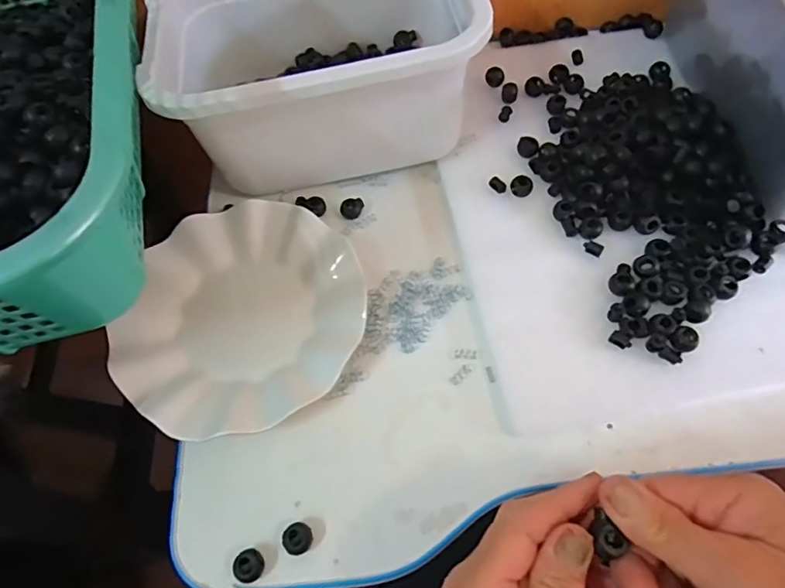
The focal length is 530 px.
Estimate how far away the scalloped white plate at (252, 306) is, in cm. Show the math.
Edges: (107, 325), (365, 325)
Physical size ≈ 19.0 cm
Size in the image = 365 − 107 = 258 px
Depth = focal length × physical size ÷ size in the image = 530 × 19.0 ÷ 258 = 39.0 cm
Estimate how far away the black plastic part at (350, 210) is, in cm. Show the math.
Edges: (339, 208), (363, 208)
Physical size ≈ 2.0 cm
Size in the image = 363 − 339 = 24 px
Depth = focal length × physical size ÷ size in the image = 530 × 2.0 ÷ 24 = 44.2 cm
